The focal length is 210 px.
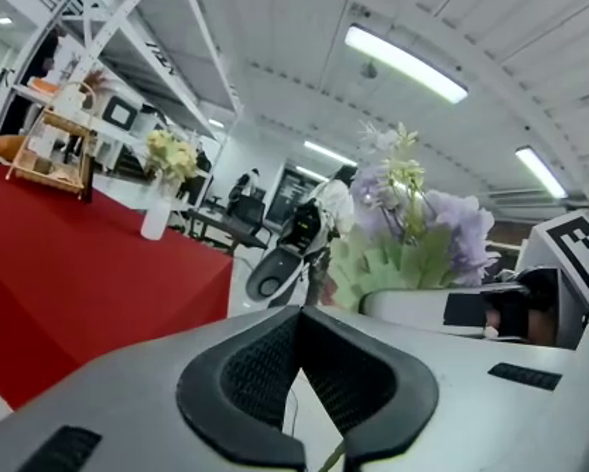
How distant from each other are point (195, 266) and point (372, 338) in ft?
1.873

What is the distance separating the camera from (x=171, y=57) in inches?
53.91

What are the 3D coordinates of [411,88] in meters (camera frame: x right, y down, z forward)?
(1.409, -1.705, 1.964)

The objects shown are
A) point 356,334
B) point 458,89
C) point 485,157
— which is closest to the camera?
point 356,334

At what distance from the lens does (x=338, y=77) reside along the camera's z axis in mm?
2323

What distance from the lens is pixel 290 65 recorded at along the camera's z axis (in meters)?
2.417

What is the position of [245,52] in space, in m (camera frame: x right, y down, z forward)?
(-0.735, -2.620, 2.370)

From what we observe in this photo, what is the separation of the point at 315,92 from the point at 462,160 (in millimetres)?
2717

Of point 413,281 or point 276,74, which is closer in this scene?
point 413,281

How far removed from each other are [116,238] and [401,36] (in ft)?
7.842

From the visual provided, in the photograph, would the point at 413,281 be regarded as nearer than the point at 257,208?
Yes

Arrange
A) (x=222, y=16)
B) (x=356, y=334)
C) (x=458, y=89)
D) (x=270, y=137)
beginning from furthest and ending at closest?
(x=270, y=137) → (x=222, y=16) → (x=458, y=89) → (x=356, y=334)

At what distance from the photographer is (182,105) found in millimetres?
1433

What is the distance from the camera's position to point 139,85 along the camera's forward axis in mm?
1211

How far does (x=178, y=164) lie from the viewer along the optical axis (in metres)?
0.559

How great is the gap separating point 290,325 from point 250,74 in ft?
12.710

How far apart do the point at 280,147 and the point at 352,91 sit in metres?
1.954

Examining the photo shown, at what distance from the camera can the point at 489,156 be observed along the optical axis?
2.410 m

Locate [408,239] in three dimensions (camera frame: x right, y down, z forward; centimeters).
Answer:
(8.7, 0.4, 15.3)

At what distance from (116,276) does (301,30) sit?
272.0cm

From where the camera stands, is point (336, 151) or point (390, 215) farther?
point (336, 151)

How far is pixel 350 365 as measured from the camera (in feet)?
0.254

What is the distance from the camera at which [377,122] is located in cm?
299.7
